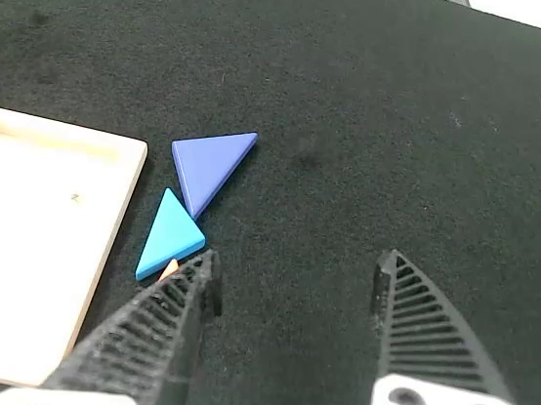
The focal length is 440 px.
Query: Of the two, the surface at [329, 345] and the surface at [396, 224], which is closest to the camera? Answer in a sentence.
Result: That's the surface at [329, 345].
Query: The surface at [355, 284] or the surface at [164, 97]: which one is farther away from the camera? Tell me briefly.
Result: Probably the surface at [164, 97].
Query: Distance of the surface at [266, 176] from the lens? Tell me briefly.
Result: Roughly 23.0 centimetres from the viewpoint.
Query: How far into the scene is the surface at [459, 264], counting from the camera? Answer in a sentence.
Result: That's 22.3 centimetres.
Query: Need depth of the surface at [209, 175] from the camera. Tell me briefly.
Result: Around 21.4 centimetres.
